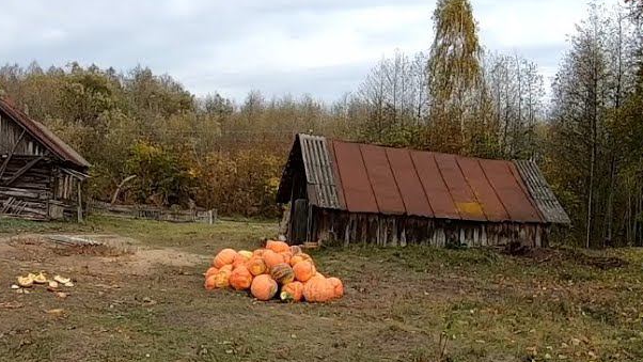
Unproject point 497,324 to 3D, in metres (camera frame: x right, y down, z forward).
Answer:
(2.30, 1.89, 9.06)

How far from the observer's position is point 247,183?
38.5 m

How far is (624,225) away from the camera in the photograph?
2965cm

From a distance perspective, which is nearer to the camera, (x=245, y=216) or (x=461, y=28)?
(x=461, y=28)

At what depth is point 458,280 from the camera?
13658 mm

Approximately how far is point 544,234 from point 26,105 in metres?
38.7

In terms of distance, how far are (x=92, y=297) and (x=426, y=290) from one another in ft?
18.6

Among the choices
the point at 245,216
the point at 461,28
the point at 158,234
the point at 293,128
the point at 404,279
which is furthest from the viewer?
the point at 293,128

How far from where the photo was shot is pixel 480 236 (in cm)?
1913

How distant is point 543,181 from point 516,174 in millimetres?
840

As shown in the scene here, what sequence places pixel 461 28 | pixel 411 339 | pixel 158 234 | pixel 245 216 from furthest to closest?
pixel 245 216, pixel 461 28, pixel 158 234, pixel 411 339

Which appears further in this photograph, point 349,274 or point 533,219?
point 533,219

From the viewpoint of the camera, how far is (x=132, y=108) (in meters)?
50.1

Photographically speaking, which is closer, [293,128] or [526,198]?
[526,198]

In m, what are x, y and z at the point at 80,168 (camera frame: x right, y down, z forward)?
(-10.39, -0.54, 29.34)

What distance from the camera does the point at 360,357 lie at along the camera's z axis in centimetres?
729

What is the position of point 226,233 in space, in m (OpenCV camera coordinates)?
(-3.59, 1.99, 25.84)

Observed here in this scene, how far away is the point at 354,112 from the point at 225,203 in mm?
10739

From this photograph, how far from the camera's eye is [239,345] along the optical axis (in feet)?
24.6

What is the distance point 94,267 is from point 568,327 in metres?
8.81

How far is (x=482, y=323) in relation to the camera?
29.9 feet

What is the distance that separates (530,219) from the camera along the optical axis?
1944 centimetres

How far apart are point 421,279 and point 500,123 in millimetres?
18108
